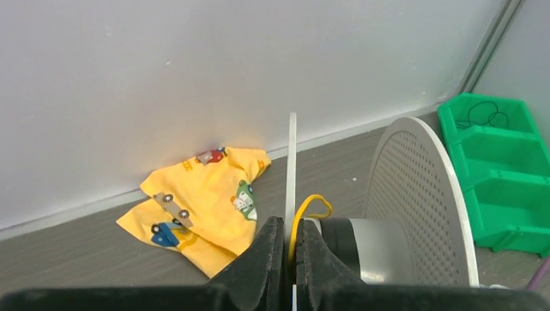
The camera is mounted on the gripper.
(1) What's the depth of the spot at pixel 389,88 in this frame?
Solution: Its depth is about 0.831 meters.
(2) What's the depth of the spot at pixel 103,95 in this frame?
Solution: Its depth is about 0.561 meters.
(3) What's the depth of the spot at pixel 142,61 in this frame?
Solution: Its depth is about 0.552 meters.
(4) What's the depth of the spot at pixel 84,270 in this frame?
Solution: Its depth is about 0.583 meters.
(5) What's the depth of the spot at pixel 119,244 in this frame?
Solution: Its depth is about 0.616 meters.
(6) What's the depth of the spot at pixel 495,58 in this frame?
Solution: Its depth is about 0.863 meters.
